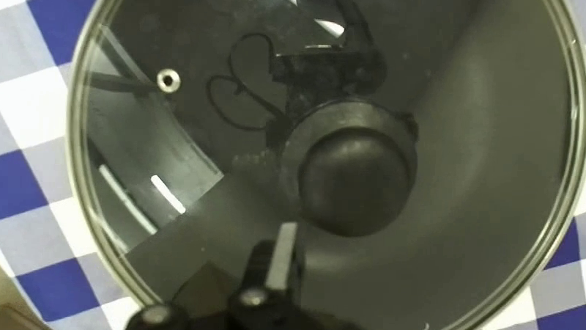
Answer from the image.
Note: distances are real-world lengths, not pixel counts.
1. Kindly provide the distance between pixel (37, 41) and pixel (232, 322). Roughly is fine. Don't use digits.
twenty-nine centimetres
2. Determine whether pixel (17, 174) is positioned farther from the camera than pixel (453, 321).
yep
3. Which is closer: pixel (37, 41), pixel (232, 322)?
pixel (232, 322)
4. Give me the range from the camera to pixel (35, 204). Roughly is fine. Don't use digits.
thirty-seven centimetres
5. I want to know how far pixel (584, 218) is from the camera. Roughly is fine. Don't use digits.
thirty-seven centimetres
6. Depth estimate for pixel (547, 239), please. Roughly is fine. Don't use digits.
twenty-one centimetres
